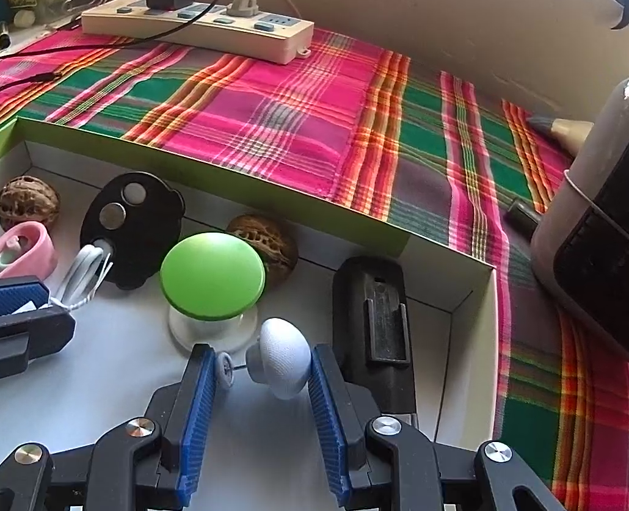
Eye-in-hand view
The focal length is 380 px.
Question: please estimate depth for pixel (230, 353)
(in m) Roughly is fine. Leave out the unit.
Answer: 0.13

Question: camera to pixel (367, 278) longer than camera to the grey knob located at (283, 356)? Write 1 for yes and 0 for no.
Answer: 1

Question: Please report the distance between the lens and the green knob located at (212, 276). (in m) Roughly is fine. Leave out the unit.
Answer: 0.11

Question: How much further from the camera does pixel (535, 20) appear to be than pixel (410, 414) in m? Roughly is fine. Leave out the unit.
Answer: 0.22

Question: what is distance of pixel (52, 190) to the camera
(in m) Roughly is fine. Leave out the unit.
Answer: 0.14

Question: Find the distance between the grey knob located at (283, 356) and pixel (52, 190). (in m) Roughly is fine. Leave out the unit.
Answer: 0.13

